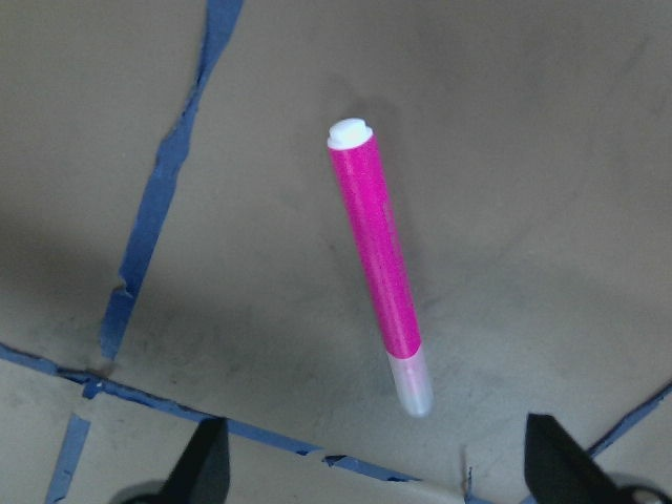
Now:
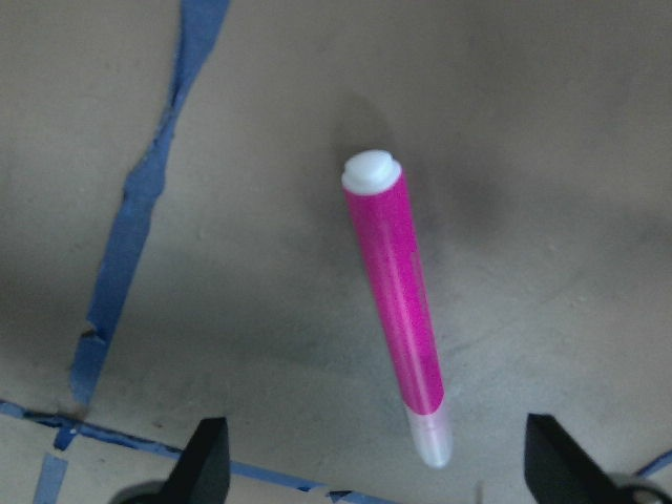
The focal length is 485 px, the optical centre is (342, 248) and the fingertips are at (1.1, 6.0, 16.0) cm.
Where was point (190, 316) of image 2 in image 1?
[204, 271]
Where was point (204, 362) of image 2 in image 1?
[215, 317]
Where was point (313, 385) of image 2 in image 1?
[308, 340]
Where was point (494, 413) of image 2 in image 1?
[467, 366]
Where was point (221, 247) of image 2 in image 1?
[231, 204]
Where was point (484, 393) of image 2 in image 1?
[457, 345]
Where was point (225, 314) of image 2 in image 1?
[233, 269]
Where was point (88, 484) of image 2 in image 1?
[107, 447]
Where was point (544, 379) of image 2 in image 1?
[508, 332]
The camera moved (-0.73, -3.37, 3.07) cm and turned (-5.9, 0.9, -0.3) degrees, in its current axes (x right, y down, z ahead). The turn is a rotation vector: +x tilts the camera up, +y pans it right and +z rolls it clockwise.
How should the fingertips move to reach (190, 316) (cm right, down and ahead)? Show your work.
Match in image 1: (204, 271)
Lens distortion: small
With the camera's turn undone = (204, 271) rotated by (5.9, -0.9, 0.3) degrees = (196, 220)
Shift in y = 220 - 316 = -96 px
Pixels from centre = 220 - 248 = -28 px
Depth = (focal length * move down - pixels from centre * move ahead) / shift = (485 * (-3.37) - (-28) * 3.07) / (-96) = (-1634.45 - (-85.96)) / (-96) = -1548.49 / (-96) = 16.1 cm
Right of the camera = (x - centre x) * depth / focal length = (190 - 342) * 16.1 / 485 = -5.0 cm
Down from the camera = (y - centre y) * depth / focal length = (316 - 248) * 16.1 / 485 = 2.3 cm
From the fingertips = (right, down, depth) - fingertips = (-5.0, 2.3, 16.1) - (1.1, 6.0, 16.0) = (-6.1, -3.7, 0.1) cm
Is that point where the fingertips would close? no
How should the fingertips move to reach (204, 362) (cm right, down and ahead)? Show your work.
Match in image 1: (215, 317)
Lens distortion: small
With the camera's turn undone = (215, 317) rotated by (5.9, -0.9, 0.3) degrees = (208, 266)
Shift in y = 266 - 362 = -96 px
Pixels from centre = 266 - 248 = 18 px
Depth = (focal length * move down - pixels from centre * move ahead) / shift = (485 * (-3.37) - 18 * 3.07) / (-96) = (-1634.45 - 55.26) / (-96) = -1689.71 / (-96) = 17.6 cm
Right of the camera = (x - centre x) * depth / focal length = (204 - 342) * 17.6 / 485 = -5.0 cm
Down from the camera = (y - centre y) * depth / focal length = (362 - 248) * 17.6 / 485 = 4.1 cm
From the fingertips = (right, down, depth) - fingertips = (-5.0, 4.1, 17.6) - (1.1, 6.0, 16.0) = (-6.1, -1.9, 1.6) cm
Is that point where the fingertips would close? no
